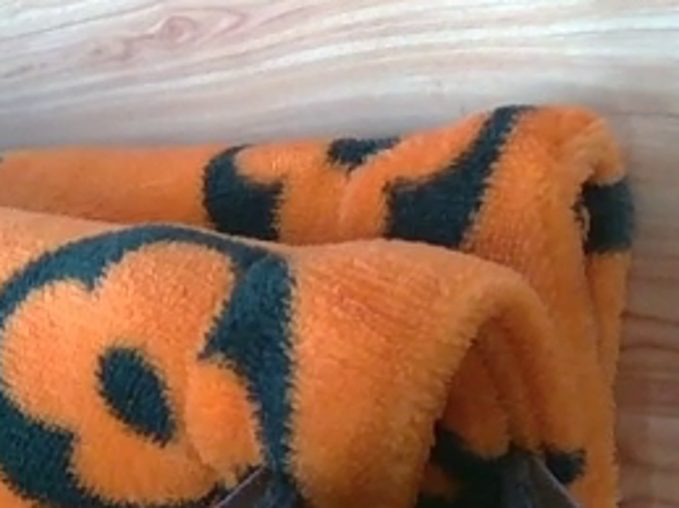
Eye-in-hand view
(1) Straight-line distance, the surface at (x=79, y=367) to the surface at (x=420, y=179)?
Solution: Just about 5.3 cm.
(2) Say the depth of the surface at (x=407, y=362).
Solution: 11.8 cm.
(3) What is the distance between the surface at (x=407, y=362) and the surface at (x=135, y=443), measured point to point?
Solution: Somewhere around 4.2 cm.
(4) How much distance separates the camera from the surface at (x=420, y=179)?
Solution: It's 14.5 cm away.
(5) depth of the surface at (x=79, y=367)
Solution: About 14.1 cm.
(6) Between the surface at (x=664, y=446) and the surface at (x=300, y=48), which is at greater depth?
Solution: The more distant is the surface at (x=300, y=48).
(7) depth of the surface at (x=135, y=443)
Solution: Looks like 13.7 cm.
